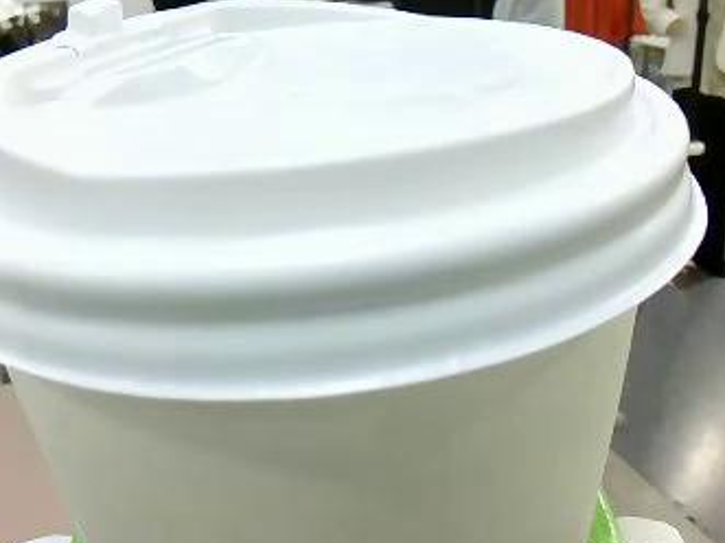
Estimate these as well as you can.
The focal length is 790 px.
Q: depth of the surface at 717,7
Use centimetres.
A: 275.2 cm.
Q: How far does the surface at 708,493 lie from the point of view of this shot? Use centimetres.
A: Maybe 211.4 cm.
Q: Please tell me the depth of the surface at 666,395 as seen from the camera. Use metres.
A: Roughly 2.595 m from the viewpoint.
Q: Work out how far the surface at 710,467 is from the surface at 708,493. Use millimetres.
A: The distance is about 138 mm.
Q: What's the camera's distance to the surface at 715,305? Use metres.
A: Roughly 3.173 m from the viewpoint.
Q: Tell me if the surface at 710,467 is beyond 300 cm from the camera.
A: no
